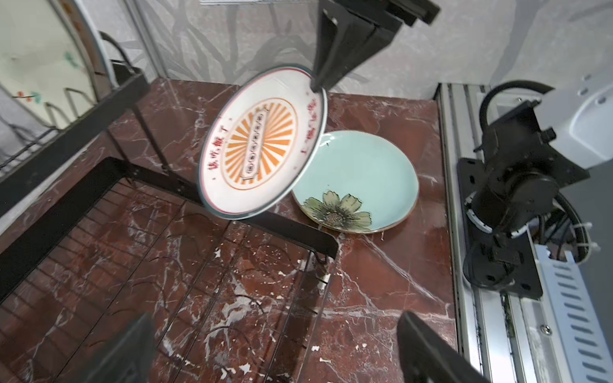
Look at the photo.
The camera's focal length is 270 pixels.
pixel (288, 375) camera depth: 31 cm
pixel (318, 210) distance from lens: 42 cm
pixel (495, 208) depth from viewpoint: 37 cm
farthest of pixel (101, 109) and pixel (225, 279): pixel (225, 279)
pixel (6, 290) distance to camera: 33 cm
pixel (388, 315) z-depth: 34 cm
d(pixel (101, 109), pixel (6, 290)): 34 cm
